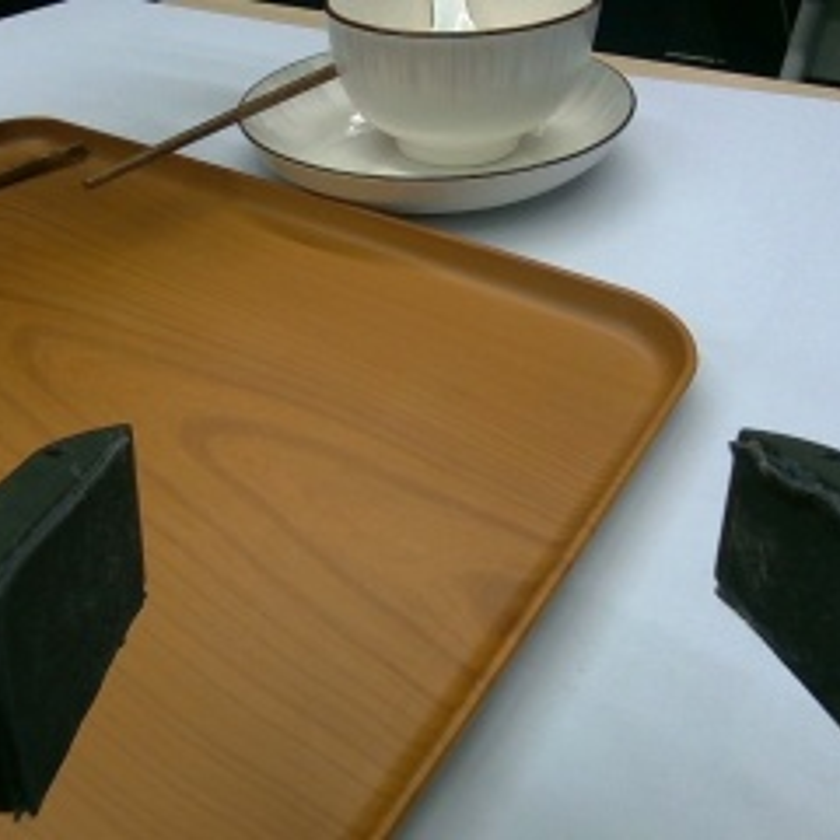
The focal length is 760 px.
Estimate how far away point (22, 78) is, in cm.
49.6
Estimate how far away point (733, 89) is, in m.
0.41
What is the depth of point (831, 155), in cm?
34.8
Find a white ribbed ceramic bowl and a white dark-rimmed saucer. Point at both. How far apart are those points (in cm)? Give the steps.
White ribbed ceramic bowl: at (453, 92), depth ~ 29.6 cm
White dark-rimmed saucer: at (355, 176), depth ~ 29.7 cm
Gap in the image plane ~ 5.0 cm
Depth gap = 29.7 - 29.6 = 0.1 cm
Total distance = sqrt(gap in the image plane**2 + depth gap**2) = sqrt(5.0**2 + 0.1**2) = 5.0 cm
